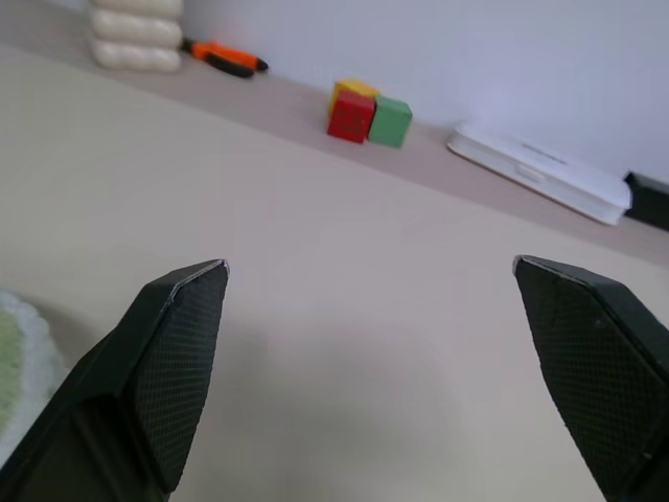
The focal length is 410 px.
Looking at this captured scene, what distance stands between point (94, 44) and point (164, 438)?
468 mm

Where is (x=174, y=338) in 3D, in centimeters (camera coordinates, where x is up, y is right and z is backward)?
(-1.5, -2.6, -6.9)

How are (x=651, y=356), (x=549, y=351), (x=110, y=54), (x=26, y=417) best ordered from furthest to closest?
(x=110, y=54)
(x=26, y=417)
(x=549, y=351)
(x=651, y=356)

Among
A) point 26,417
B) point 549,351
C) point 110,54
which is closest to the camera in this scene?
point 549,351

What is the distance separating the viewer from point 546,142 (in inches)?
21.13

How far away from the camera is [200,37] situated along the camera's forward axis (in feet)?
1.785

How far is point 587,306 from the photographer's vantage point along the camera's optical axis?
7.2 cm

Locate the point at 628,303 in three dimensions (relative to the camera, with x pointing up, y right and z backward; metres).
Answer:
(-0.009, 0.050, -0.068)

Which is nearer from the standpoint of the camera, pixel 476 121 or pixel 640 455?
pixel 640 455

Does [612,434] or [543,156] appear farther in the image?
[543,156]

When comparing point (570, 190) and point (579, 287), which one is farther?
point (570, 190)

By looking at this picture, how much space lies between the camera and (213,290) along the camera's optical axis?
9.4cm

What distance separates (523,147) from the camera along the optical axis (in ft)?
1.560

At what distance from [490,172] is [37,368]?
0.460 meters

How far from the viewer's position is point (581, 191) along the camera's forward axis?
43.4cm

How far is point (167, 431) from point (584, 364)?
0.238 feet

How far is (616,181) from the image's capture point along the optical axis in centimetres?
46.6

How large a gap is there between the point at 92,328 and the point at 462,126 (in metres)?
0.451

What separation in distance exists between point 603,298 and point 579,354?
12 millimetres

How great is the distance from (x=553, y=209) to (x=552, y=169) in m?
0.046

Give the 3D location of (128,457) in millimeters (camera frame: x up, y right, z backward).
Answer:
(-31, -30, -60)

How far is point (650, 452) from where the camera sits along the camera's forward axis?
61mm

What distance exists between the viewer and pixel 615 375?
0.212 ft
